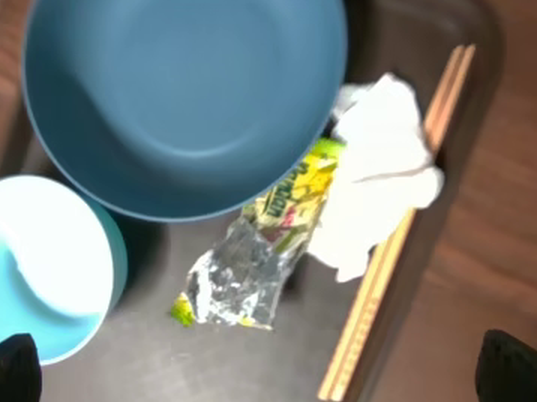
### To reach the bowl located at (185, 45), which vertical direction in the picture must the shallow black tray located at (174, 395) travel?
up

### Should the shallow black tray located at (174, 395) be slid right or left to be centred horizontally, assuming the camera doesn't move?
right

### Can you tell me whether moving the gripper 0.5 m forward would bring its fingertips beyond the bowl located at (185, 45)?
Yes.

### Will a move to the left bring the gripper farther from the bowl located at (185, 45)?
No.

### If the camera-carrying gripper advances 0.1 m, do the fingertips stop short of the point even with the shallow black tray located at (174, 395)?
Yes.

